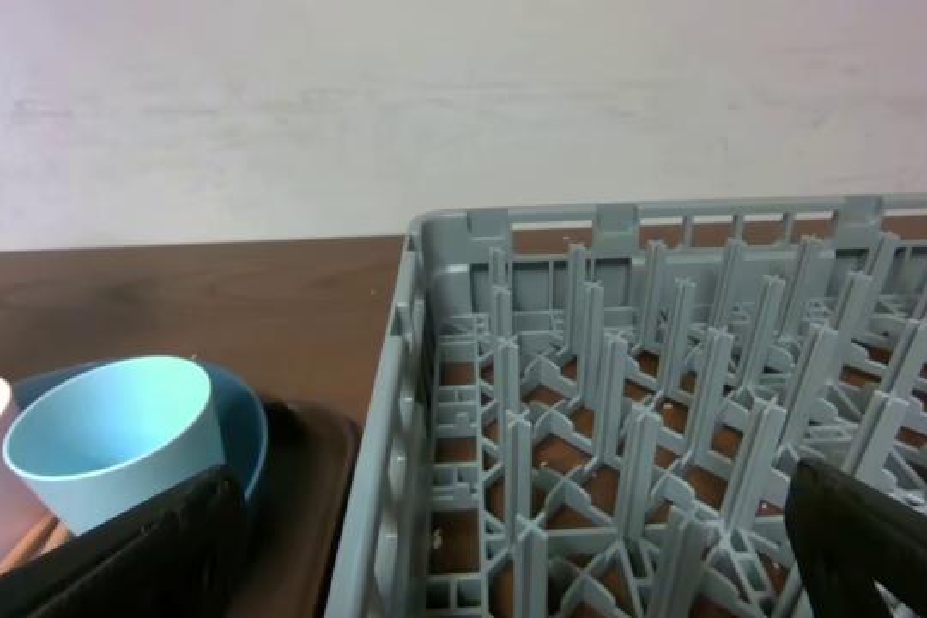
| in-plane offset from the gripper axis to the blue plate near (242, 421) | left by 0.142 m; down by 0.110 m |
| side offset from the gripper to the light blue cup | left by 0.189 m |
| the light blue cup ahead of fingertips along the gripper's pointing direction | 0.145 m |
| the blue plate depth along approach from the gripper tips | 0.174 m |
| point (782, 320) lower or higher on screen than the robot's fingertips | higher |
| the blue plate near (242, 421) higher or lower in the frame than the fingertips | higher |
